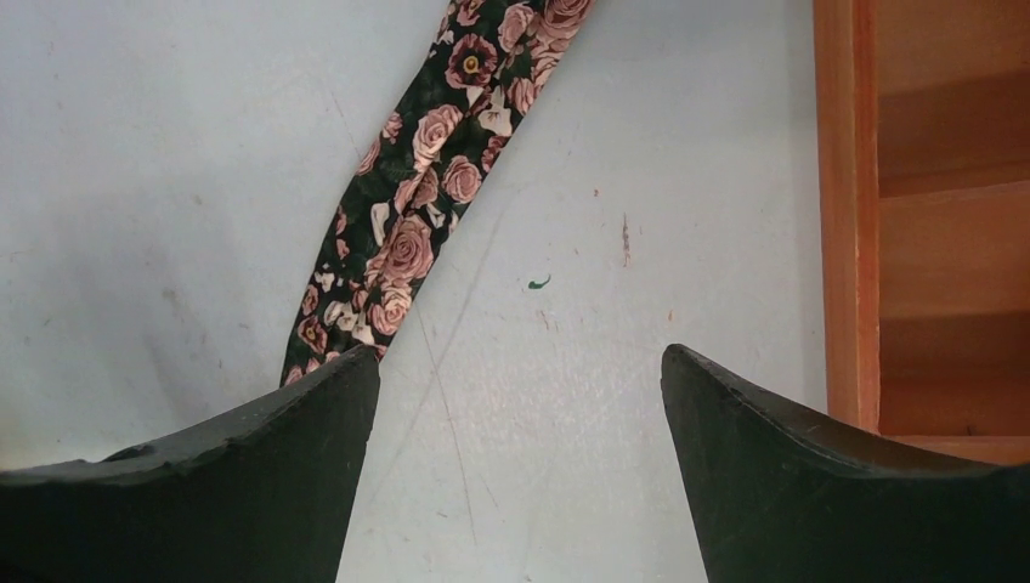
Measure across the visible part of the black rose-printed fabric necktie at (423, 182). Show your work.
Real size ~ 5.3 cm
Edge pixels: (369, 150), (466, 208)
Apparent size = sqrt((466 - 369)**2 + (208 - 150)**2) = 113 px
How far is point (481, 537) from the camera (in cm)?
31.0
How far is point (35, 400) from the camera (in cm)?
39.5
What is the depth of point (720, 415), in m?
0.10
